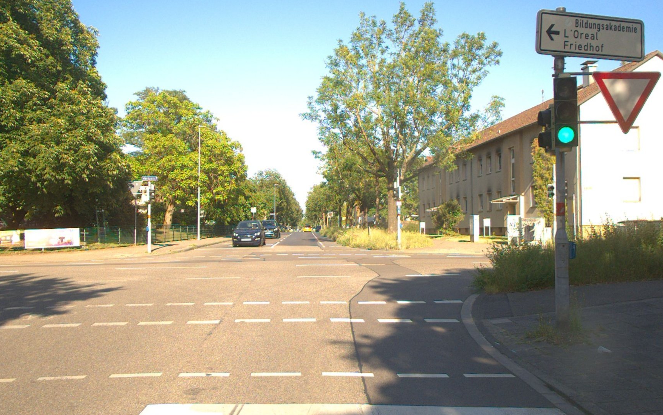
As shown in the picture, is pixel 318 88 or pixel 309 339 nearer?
pixel 309 339

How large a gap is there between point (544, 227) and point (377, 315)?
2388 centimetres

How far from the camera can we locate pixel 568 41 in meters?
7.73

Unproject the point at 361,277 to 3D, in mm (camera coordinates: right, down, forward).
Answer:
(781, 1724, 16089)

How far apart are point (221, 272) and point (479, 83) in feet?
74.1

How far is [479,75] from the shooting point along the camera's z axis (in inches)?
1377

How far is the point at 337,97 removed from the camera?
34.4 metres

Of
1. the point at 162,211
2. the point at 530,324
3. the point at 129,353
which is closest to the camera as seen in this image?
the point at 129,353

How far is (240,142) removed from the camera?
51.1 meters

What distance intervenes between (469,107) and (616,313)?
3221 cm

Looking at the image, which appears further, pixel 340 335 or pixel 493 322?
pixel 493 322

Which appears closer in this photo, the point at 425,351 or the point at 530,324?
the point at 425,351

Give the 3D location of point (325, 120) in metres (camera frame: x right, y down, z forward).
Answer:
(-0.38, -4.91, 37.01)

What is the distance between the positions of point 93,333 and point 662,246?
1066cm

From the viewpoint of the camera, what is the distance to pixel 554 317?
8.21 meters

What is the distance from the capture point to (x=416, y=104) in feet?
102

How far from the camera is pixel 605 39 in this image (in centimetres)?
784

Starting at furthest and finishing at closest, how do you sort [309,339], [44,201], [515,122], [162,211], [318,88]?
[162,211], [515,122], [318,88], [44,201], [309,339]

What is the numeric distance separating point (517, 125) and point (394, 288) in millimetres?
33488

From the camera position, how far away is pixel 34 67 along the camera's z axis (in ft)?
105

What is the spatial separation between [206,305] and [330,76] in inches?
1099

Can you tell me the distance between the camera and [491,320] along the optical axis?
9.32m

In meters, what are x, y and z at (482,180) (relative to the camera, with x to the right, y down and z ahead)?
(12.30, -2.13, 50.88)
